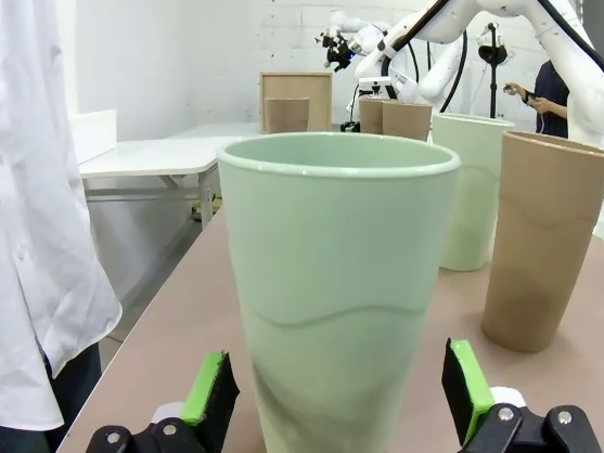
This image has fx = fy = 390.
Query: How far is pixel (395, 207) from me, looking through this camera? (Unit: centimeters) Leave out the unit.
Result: 10.5
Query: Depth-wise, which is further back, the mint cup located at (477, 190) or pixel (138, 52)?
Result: pixel (138, 52)
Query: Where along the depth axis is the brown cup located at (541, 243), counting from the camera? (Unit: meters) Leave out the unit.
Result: 0.228
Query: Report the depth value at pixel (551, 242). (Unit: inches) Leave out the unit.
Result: 8.8
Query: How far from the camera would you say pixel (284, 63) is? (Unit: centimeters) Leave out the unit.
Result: 325.8
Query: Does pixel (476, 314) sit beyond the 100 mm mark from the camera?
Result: Yes.
